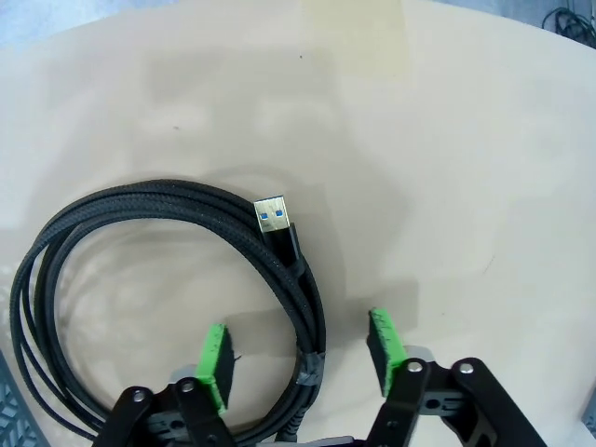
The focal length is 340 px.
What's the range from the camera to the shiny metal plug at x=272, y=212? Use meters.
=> 0.129 m
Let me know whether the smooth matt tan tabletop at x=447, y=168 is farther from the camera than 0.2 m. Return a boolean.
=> False
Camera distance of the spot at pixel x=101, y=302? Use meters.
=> 0.146 m
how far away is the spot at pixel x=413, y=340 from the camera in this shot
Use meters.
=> 0.167 m
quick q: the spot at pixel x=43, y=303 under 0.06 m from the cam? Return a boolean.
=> False
